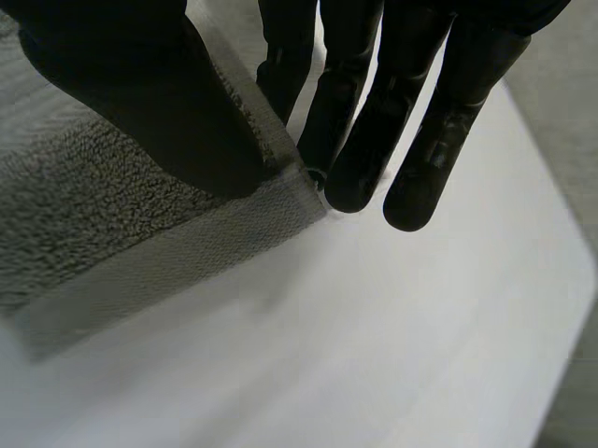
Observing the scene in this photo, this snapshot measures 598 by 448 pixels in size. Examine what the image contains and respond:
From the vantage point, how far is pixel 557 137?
0.56 metres

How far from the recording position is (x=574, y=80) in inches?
20.66

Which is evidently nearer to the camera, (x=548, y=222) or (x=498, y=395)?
(x=498, y=395)

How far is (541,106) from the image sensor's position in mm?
564

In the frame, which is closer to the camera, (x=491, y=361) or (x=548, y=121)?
(x=491, y=361)

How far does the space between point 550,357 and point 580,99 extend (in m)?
0.37

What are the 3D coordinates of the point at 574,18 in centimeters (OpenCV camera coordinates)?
(38.4, -28.0, 50.3)

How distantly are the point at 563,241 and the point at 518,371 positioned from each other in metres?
0.27

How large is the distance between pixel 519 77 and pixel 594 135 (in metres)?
0.14

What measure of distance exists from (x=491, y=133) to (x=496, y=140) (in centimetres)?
1.2

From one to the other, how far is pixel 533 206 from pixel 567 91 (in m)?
0.18

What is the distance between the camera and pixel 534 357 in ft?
1.29

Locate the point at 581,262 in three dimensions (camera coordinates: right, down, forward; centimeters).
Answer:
(43.0, 6.3, 54.8)

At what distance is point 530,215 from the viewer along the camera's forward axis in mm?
495

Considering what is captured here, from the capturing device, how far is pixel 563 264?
1.665 ft

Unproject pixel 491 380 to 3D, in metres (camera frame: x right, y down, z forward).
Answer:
(0.182, 0.148, 0.338)

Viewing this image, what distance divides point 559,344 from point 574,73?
380 mm

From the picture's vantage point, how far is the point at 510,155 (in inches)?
20.37

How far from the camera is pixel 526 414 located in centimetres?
35.9

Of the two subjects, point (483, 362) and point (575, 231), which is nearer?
point (483, 362)

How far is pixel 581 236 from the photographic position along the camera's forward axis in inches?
22.79
